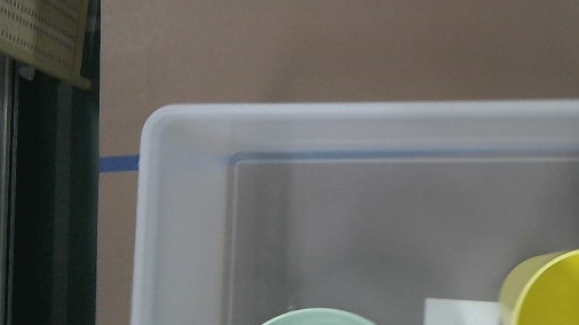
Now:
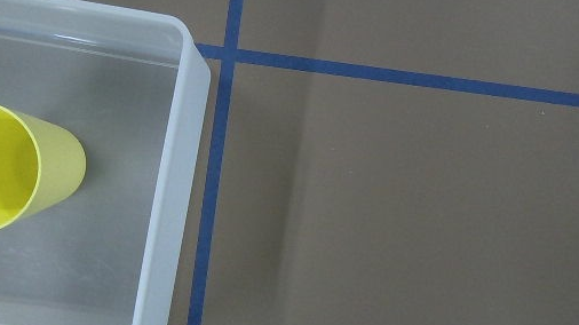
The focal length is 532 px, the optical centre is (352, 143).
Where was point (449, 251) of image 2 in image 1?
out of view
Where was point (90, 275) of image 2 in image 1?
out of view
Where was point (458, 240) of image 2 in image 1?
out of view
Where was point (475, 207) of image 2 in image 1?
out of view
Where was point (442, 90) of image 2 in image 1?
out of view
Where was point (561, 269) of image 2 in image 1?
out of view
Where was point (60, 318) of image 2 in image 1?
out of view
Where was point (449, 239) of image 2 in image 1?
out of view
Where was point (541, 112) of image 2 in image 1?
out of view
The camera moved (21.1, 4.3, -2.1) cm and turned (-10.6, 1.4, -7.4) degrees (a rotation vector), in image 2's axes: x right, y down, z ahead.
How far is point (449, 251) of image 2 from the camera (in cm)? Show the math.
Match in image 1: out of view, so can't triangulate
Estimated depth ≈ 40.4 cm
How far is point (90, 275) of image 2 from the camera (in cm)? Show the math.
Match in image 1: out of view, so can't triangulate
Estimated depth ≈ 38.8 cm
